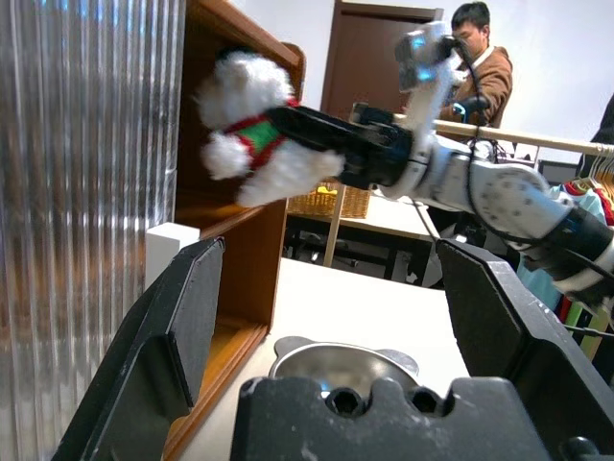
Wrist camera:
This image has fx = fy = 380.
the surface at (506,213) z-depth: 0.32 m.
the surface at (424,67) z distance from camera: 0.28 m.
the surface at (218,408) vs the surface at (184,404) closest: The surface at (184,404).
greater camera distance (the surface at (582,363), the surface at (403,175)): The surface at (403,175).
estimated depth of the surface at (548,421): 0.07 m.
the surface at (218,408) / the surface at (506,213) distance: 0.31 m.
